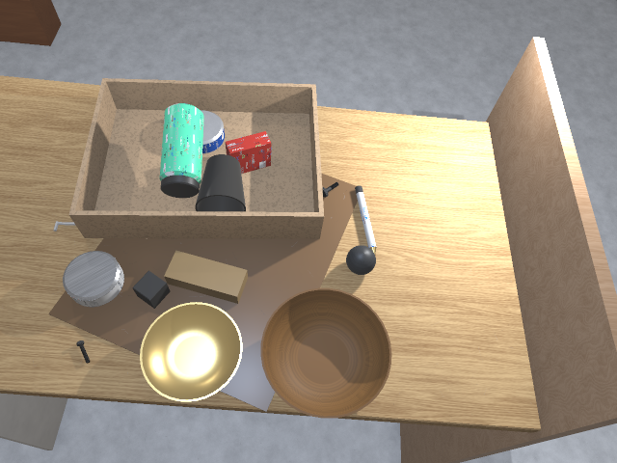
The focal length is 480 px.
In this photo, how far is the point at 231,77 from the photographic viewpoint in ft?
7.38

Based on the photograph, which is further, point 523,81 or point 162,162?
point 523,81

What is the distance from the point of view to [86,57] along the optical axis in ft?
7.37

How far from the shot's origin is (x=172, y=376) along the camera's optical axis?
2.329 feet

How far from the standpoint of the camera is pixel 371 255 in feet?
2.60

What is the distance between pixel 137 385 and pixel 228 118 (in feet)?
1.74

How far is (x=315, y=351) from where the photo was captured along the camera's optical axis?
0.75 m

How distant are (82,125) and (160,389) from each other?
21.74 inches

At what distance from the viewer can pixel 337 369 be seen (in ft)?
2.41

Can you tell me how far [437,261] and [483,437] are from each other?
0.36m

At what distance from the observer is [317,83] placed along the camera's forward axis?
2271mm

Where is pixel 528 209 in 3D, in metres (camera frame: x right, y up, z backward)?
(0.371, 0.037, -0.815)

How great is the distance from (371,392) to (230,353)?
214 mm

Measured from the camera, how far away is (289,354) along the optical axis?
739 millimetres

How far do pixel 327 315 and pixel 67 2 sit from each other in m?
2.44

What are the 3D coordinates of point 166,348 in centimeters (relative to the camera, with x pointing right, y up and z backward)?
(-21.4, -17.7, -72.9)

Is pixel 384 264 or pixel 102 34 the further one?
pixel 102 34

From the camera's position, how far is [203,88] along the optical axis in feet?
3.03

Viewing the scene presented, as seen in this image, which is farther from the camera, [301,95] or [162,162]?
[301,95]

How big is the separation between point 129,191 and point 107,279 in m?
0.19

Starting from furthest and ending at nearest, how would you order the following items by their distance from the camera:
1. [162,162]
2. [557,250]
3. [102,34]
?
[102,34] > [162,162] > [557,250]

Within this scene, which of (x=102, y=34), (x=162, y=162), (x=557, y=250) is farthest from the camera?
(x=102, y=34)

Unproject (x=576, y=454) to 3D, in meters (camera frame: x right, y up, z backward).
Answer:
(0.849, -0.706, -1.530)
